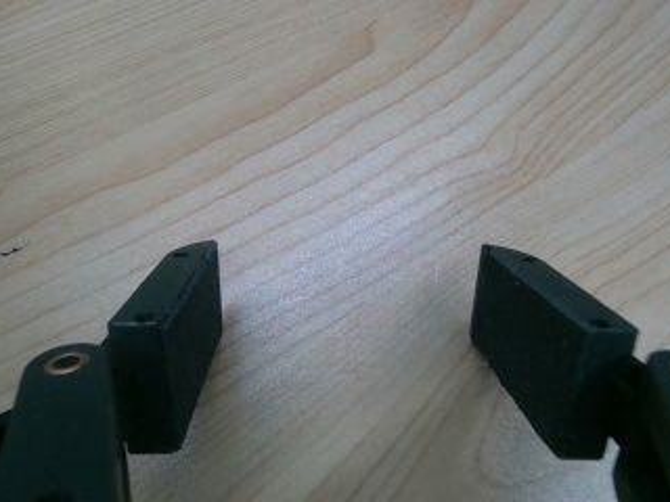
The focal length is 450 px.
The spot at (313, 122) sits 0.140m from the camera.
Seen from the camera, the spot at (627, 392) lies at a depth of 0.064m.
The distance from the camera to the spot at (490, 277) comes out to 0.088m.
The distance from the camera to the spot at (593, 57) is 0.162m.
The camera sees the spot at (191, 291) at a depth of 0.073m.
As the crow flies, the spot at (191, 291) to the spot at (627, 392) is 0.065m.
